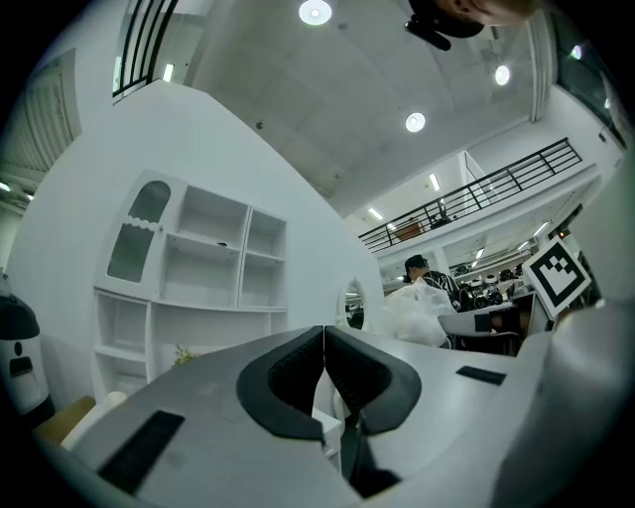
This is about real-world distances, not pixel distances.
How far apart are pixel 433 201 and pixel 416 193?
123.4cm

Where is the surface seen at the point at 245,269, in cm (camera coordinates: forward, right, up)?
(96.0, -49.9, -10.9)

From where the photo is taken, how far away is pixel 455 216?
347.6 cm

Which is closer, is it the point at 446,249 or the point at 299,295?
the point at 299,295

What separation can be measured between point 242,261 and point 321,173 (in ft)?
15.882

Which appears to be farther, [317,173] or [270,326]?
[317,173]

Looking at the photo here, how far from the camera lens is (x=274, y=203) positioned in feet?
4.346

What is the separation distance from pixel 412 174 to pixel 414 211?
120.0cm

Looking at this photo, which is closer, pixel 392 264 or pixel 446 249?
pixel 446 249

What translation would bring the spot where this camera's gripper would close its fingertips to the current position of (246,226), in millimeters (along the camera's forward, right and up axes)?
(714, -432, 211)

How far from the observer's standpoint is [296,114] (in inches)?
116.15

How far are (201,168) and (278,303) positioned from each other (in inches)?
46.33

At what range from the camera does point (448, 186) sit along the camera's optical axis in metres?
4.142

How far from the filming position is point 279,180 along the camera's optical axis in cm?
148.9

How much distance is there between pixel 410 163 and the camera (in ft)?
12.438

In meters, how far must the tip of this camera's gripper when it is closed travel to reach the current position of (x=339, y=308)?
1.419

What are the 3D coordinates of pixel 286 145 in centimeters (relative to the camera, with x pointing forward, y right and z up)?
(366.5, -92.3, 306.7)

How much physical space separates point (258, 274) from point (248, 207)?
458mm

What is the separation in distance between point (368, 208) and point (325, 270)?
4.996m

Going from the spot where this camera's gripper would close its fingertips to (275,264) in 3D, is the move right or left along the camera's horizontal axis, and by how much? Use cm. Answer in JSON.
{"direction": "left", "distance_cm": 29.9}

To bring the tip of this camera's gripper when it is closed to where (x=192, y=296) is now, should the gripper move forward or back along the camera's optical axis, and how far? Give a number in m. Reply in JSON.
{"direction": "forward", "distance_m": 0.575}

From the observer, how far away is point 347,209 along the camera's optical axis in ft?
17.762

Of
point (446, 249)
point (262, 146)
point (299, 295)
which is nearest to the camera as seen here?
point (299, 295)

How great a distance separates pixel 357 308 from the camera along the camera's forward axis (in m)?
1.699

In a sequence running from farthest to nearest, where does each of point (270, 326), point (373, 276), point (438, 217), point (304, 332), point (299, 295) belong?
point (438, 217), point (373, 276), point (299, 295), point (270, 326), point (304, 332)

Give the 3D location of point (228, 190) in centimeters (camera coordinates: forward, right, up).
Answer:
(102.9, -71.0, 50.2)

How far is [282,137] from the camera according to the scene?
3.437 meters
